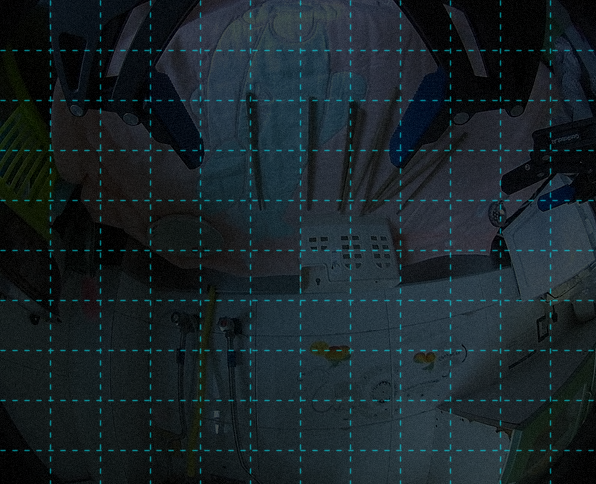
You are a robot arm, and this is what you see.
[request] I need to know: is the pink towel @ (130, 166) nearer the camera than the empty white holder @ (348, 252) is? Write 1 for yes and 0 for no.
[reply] 1
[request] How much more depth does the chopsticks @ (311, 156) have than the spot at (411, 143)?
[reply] 24 cm
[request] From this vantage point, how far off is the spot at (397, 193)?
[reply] 40 cm
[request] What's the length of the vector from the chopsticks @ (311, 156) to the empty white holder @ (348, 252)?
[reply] 19 cm
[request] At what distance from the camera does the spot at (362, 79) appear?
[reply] 21 cm
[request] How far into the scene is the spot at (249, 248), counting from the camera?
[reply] 58 cm
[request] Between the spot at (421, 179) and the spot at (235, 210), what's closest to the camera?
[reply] the spot at (421, 179)
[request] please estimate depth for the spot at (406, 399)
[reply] 40 cm
